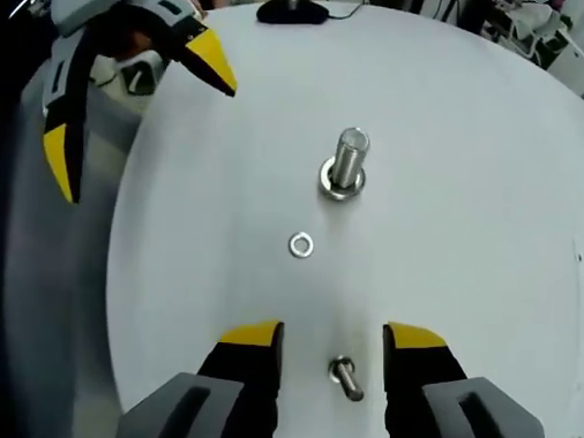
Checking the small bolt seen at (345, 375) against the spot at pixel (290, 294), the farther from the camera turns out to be the spot at pixel (290, 294).
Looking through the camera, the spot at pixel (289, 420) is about six inches away.
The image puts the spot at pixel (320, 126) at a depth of nine inches.
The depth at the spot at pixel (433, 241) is seven inches.
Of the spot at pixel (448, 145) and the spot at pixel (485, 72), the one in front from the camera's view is the spot at pixel (448, 145).
